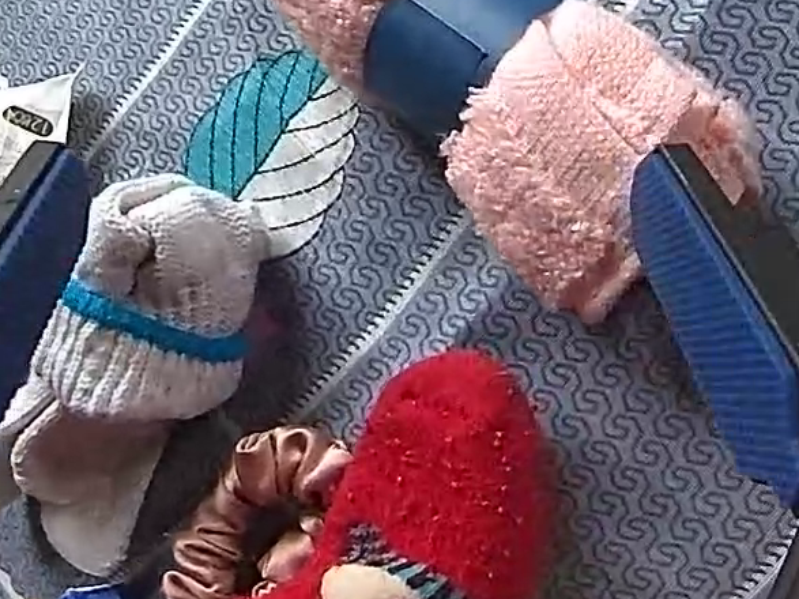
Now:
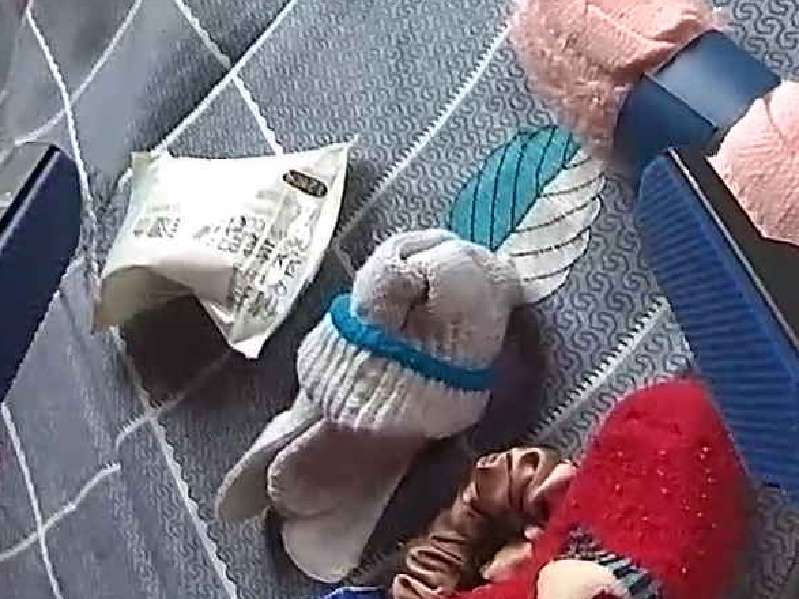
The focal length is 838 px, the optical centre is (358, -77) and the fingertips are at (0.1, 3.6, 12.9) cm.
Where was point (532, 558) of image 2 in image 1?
[314, 557]
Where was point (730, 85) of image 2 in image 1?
[501, 3]
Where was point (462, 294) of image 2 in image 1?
[195, 252]
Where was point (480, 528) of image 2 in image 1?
[250, 518]
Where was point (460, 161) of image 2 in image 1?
[195, 92]
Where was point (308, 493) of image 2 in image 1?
[57, 480]
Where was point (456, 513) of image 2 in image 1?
[220, 503]
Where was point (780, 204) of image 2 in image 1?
[569, 147]
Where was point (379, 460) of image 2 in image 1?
[126, 444]
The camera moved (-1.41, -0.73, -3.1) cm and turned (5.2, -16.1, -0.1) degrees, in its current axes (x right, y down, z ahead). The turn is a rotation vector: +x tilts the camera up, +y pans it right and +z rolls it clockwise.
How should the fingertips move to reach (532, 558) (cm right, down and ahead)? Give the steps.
In image 1: (314, 557)
Lens distortion: too large to triangulate
Depth ≈ 14.6 cm
Right of the camera ≈ 4.0 cm
Down from the camera ≈ 14.4 cm
From the fingertips = (right, down, depth) - fingertips = (4.0, 14.4, 14.6) - (0.1, 3.6, 12.9) = (3.9, 10.8, 1.7) cm
Is that point where the fingertips would close? no
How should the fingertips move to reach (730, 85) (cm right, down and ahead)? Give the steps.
In image 1: (501, 3)
Lens distortion: too large to triangulate
Depth ≈ 17.8 cm
Right of the camera ≈ 8.6 cm
Down from the camera ≈ 3.7 cm
From the fingertips = (right, down, depth) - fingertips = (8.6, 3.7, 17.8) - (0.1, 3.6, 12.9) = (8.5, 0.1, 4.9) cm
Is that point where the fingertips would close? no
